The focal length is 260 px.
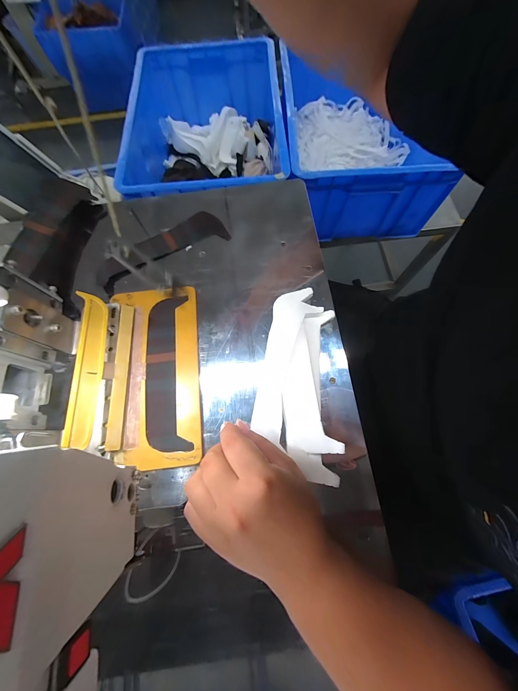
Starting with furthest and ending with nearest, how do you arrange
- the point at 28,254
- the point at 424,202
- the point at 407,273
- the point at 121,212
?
the point at 407,273, the point at 424,202, the point at 121,212, the point at 28,254

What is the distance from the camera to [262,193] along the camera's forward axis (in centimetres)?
39.9

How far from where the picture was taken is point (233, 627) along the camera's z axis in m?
0.387

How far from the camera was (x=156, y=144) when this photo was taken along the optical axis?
0.748 meters

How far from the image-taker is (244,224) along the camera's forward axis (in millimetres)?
385

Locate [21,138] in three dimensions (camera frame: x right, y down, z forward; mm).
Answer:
(-433, -374, 460)

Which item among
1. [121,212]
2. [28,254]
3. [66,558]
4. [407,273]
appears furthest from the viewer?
[407,273]

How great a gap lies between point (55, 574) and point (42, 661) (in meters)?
0.029

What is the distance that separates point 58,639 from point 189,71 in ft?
3.542

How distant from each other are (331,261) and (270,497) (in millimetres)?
903

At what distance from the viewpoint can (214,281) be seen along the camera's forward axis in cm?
36.0

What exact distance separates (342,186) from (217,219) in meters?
0.324

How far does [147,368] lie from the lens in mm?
319

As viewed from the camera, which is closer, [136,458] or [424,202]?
[136,458]

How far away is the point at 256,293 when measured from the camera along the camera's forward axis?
0.354 m

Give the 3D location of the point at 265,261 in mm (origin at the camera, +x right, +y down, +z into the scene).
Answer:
(8, -122, 370)

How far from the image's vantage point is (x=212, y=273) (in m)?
0.364

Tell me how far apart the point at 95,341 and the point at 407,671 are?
0.410m

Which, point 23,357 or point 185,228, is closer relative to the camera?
point 23,357

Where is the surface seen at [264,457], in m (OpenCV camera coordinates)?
(0.004, 0.092, 0.207)

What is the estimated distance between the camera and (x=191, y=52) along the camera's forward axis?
67.8 centimetres

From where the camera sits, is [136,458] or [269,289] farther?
[269,289]

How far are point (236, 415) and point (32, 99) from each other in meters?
2.837
